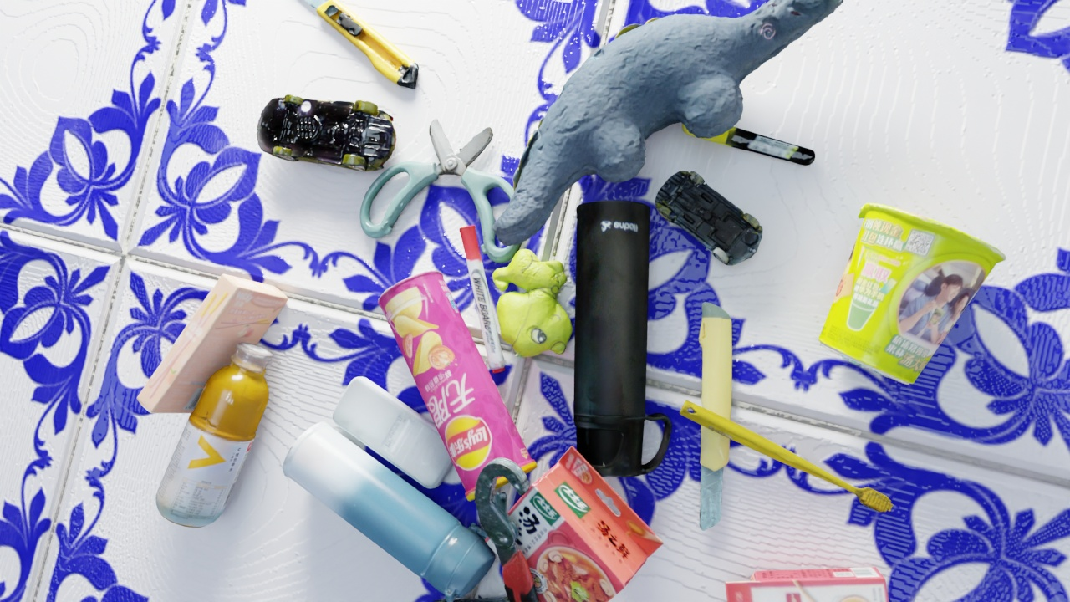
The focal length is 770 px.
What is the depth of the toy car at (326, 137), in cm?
80.9
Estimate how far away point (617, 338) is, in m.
0.667
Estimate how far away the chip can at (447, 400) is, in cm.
72.7
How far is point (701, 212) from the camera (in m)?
0.685
